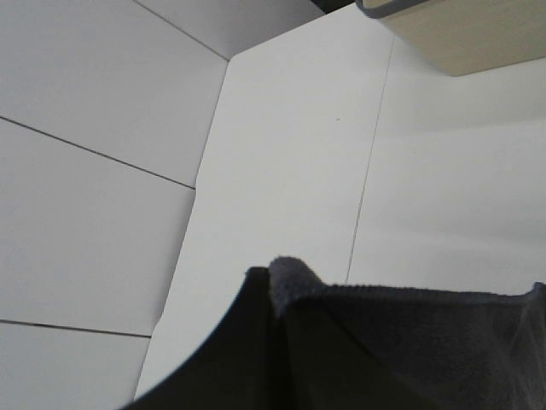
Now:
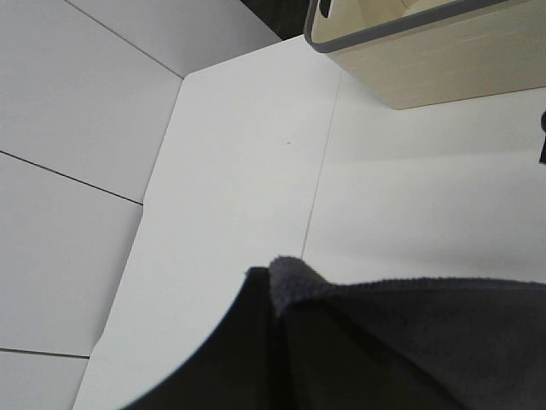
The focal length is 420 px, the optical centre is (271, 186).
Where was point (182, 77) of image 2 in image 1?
[227, 59]
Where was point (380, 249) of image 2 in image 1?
[440, 225]
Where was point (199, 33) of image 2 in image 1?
[241, 16]
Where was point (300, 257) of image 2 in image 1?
[354, 235]
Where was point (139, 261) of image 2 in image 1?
[193, 244]
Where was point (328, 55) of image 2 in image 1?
[380, 20]
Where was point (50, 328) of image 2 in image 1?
[114, 308]
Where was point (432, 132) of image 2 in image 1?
[496, 98]
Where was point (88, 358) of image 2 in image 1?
[149, 337]
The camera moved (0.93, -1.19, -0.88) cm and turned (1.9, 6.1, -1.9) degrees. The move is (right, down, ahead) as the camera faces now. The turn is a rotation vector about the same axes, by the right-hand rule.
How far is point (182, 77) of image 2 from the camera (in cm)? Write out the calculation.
Match in image 1: (227, 59)
Lens distortion: small
Corrected for the turn = (227, 59) rotated by (-1.9, -6.1, 1.9) degrees = (186, 70)
Shift in y = 70 - 77 = -7 px, too small to triangulate
Depth ~ 130.5 cm
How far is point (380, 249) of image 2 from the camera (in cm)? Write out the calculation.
Match in image 1: (440, 225)
Lens distortion: small
Corrected for the turn = (440, 225) rotated by (-1.9, -6.1, 1.9) degrees = (389, 242)
Shift in x = 389 - 380 = 9 px, too small to triangulate
Depth ~ 62.7 cm
